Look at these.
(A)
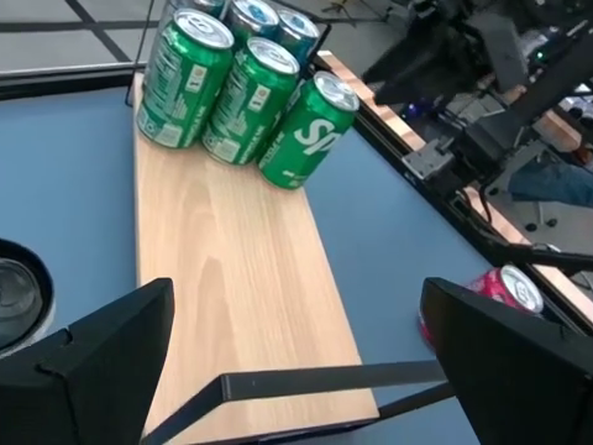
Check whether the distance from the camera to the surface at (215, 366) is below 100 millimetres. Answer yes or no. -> No.
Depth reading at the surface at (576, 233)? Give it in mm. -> 3006 millimetres.
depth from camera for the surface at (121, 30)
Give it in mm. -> 1851 millimetres.
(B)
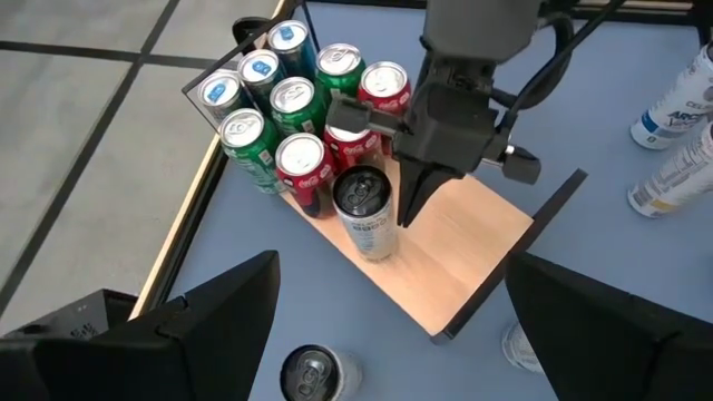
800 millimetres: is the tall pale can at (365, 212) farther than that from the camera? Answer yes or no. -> No.
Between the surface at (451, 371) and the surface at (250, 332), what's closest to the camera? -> The surface at (250, 332).
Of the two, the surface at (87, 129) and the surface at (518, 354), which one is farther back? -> The surface at (87, 129).
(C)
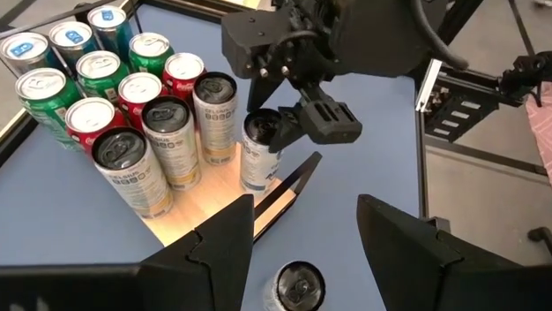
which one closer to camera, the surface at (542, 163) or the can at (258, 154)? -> The can at (258, 154).
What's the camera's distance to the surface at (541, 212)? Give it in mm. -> 1444 millimetres.
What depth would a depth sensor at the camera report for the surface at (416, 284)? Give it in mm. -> 67 millimetres.
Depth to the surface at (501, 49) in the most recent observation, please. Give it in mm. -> 1991 millimetres.
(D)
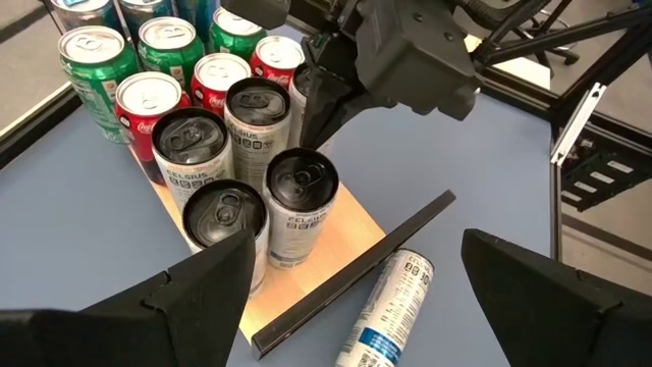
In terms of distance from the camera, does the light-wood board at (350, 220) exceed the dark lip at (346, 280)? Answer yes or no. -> Yes.
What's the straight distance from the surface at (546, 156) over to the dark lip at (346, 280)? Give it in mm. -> 560 millimetres.
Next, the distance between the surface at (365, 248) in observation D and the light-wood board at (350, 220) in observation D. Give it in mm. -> 39 millimetres.
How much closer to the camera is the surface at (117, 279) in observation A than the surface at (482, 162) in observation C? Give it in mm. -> 1226 millimetres.
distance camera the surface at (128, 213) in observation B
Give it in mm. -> 1451 millimetres.
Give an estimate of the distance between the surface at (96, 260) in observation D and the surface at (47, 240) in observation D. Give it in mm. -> 61 millimetres.
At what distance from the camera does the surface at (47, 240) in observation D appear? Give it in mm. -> 371 millimetres.
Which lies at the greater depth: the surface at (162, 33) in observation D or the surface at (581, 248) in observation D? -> The surface at (581, 248) in observation D.
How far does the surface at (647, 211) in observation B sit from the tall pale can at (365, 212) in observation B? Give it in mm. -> 400 millimetres.
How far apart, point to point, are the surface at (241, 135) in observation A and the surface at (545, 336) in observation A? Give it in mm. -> 356 millimetres.
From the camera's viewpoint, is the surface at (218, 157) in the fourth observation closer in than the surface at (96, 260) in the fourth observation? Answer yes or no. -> Yes.
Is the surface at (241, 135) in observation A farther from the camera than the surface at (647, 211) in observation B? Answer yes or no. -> No.
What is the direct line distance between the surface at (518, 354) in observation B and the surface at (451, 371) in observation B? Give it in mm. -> 84 millimetres.
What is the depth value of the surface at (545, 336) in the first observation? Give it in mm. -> 74 millimetres.
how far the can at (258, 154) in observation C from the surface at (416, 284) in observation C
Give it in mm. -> 293 millimetres.
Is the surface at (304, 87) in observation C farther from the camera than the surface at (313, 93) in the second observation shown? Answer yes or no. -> No.
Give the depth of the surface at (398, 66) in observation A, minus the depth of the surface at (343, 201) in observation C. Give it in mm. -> -127 millimetres.
